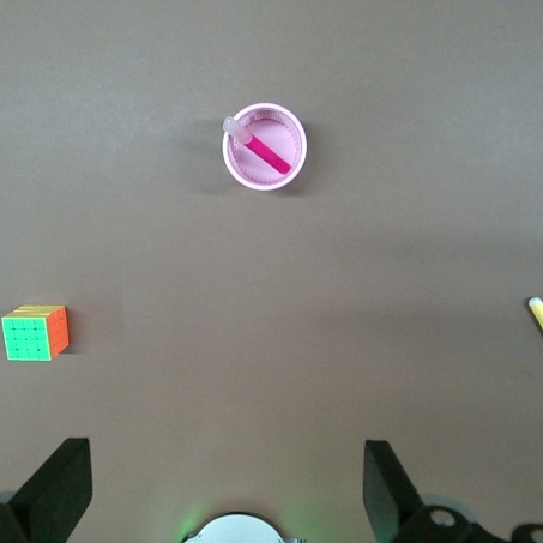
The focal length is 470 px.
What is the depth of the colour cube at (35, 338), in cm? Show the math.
Actual size ≈ 7.5 cm
Endpoints: (32, 304), (38, 359)
Size in the image = √((38 - 32)² + (359 - 304)²) = 55 px
Distance = focal length · actual size / size in the image = 470 · 7.5 / 55 = 64.1 cm
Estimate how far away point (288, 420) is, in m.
0.67
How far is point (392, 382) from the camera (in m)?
0.65
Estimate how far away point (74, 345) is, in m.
0.66
